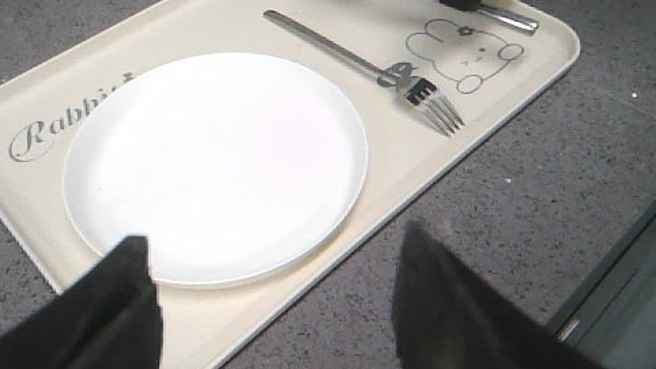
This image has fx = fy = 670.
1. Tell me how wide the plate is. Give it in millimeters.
Approximately 179 millimetres
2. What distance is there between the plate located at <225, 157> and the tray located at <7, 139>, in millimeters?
Approximately 152 millimetres
